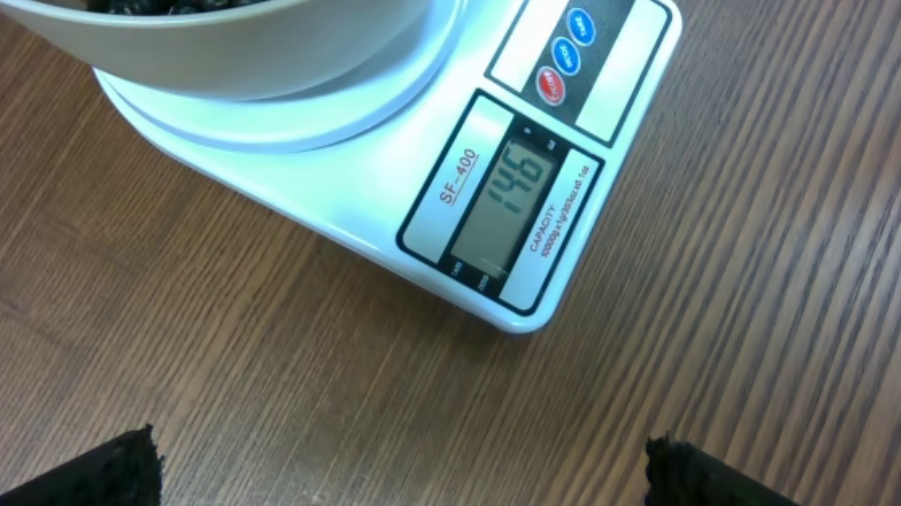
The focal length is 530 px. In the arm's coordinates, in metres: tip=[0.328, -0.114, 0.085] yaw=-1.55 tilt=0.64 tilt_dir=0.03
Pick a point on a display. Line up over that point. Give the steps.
Display: at (516, 181)
Where the gripper would land: (414, 419)
Offset right in the picture ≈ 0.036 m
Offset up in the picture ≈ 0.085 m
Picture right, in the arm's axes = (cos(yaw), sin(yaw)) = (cos(-1.55), sin(-1.55)) = (0.021, -1.000)
Picture up, in the arm's axes = (-sin(yaw), cos(yaw)) = (1.000, 0.021)
Move = offset right × picture right + offset up × picture up = 0.036 × (0.021, -1.000) + 0.085 × (1.000, 0.021) = (0.086, -0.034) m
Goal = tip + move = (0.328, -0.114) + (0.086, -0.034) = (0.414, -0.148) m
Distance to move = √(0.086² + (-0.034)²) = 0.092 m
Lined up already (within 0.02 m)? 0.092 ≥ 0.02, so no
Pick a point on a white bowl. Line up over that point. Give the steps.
White bowl: at (261, 50)
Where the gripper would land: (414, 419)
Offset right in the picture ≈ -0.035 m
Offset up in the picture ≈ 0.088 m
Picture right, in the arm's axes = (cos(yaw), sin(yaw)) = (cos(-1.55), sin(-1.55)) = (0.021, -1.000)
Picture up, in the arm's axes = (-sin(yaw), cos(yaw)) = (1.000, 0.021)
Move = offset right × picture right + offset up × picture up = -0.035 × (0.021, -1.000) + 0.088 × (1.000, 0.021) = (0.087, 0.037) m
Goal = tip + move = (0.328, -0.114) + (0.087, 0.037) = (0.415, -0.077) m
Distance to move = √(0.087² + 0.037²) = 0.095 m
Lined up already (within 0.02 m)? 0.095 ≥ 0.02, so no
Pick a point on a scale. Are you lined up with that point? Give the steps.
Scale: at (440, 158)
Where the gripper would land: (414, 419)
Offset right in the picture ≈ 0.009 m
Offset up in the picture ≈ 0.092 m
Picture right, in the arm's axes = (cos(yaw), sin(yaw)) = (cos(-1.55), sin(-1.55)) = (0.021, -1.000)
Picture up, in the arm's axes = (-sin(yaw), cos(yaw)) = (1.000, 0.021)
Move = offset right × picture right + offset up × picture up = 0.009 × (0.021, -1.000) + 0.092 × (1.000, 0.021) = (0.092, -0.007) m
Goal = tip + move = (0.328, -0.114) + (0.092, -0.007) = (0.420, -0.121) m
Distance to move = √(0.092² + (-0.007)²) = 0.092 m
Lined up (within 0.02 m)? 0.092 ≥ 0.02, so no
